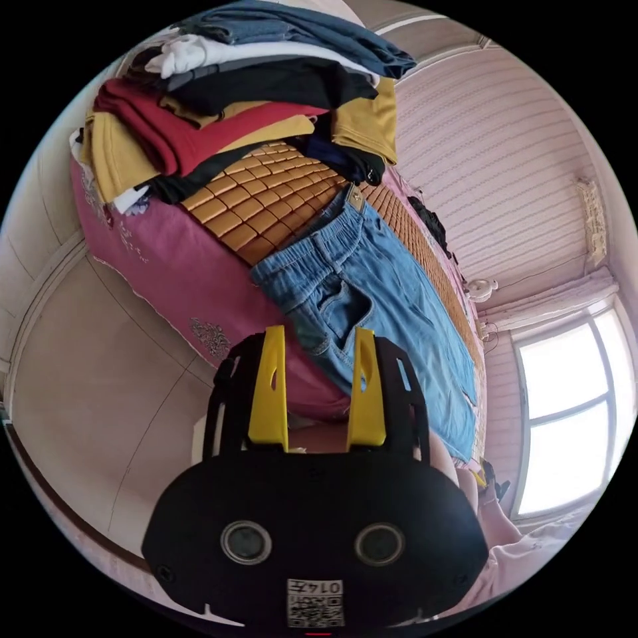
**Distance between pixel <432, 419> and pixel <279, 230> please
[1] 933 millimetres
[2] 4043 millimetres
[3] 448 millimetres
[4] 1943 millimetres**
3

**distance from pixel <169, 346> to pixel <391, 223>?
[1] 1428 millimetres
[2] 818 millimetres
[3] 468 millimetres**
2

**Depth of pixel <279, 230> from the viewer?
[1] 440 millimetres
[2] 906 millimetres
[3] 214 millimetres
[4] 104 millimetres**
3

